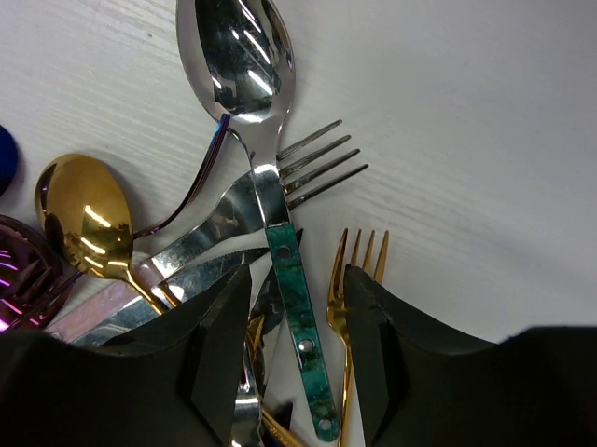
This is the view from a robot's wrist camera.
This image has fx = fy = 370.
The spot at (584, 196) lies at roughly 6.5 inches from the camera.
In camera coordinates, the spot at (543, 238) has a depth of 6.6 inches.
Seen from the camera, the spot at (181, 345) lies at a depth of 2.7 inches.
